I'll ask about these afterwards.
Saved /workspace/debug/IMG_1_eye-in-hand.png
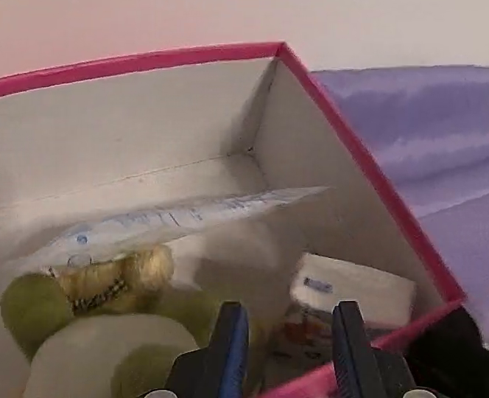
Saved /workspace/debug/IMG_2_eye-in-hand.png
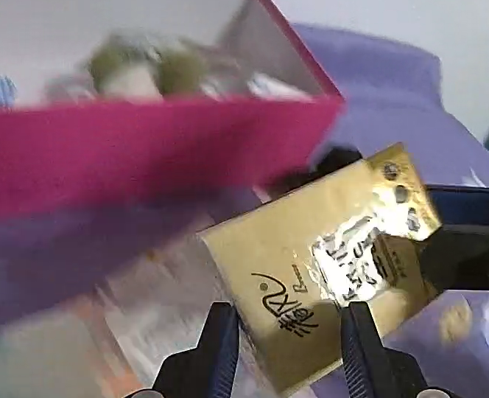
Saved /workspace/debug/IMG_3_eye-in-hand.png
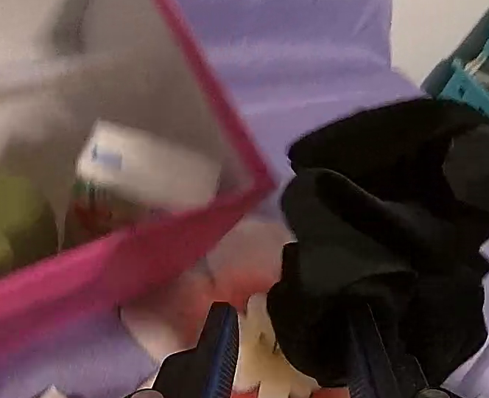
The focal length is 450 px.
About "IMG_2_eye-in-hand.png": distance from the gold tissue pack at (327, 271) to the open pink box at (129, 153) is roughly 18.8 centimetres
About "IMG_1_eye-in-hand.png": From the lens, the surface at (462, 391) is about 20.0 centimetres away.
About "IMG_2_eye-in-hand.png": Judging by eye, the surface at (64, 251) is 27.3 centimetres from the camera.
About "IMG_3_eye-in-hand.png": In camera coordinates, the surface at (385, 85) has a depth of 44.4 centimetres.
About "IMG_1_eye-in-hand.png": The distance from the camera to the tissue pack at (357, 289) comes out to 18.6 centimetres.
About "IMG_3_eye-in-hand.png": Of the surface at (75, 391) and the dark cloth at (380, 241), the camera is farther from the surface at (75, 391).
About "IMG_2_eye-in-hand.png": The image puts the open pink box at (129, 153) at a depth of 27.8 centimetres.
